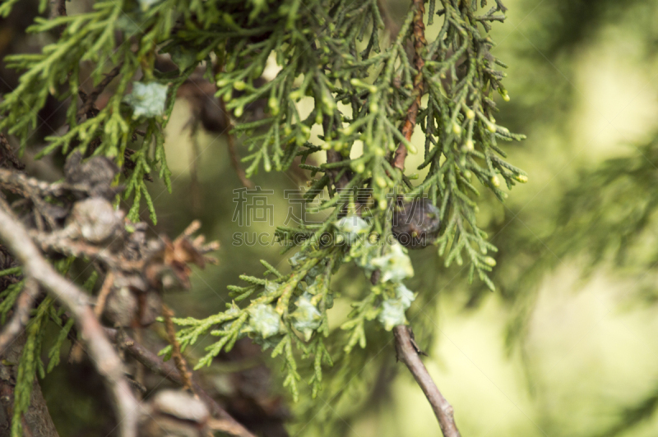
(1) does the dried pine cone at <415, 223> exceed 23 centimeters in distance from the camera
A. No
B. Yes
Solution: A
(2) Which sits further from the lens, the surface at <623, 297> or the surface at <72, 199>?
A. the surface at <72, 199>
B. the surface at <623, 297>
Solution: B
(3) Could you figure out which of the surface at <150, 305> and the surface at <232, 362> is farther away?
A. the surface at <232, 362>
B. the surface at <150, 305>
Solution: A
